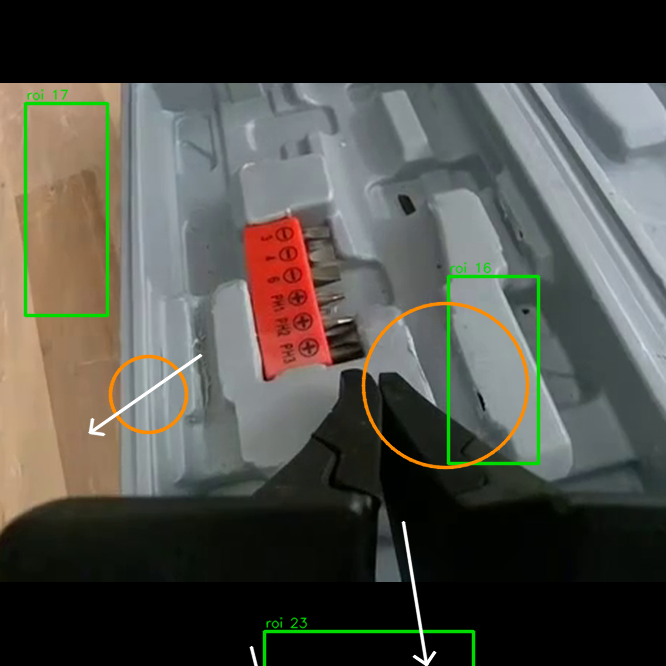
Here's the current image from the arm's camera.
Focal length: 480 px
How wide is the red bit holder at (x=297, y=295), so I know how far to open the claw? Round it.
2 cm.

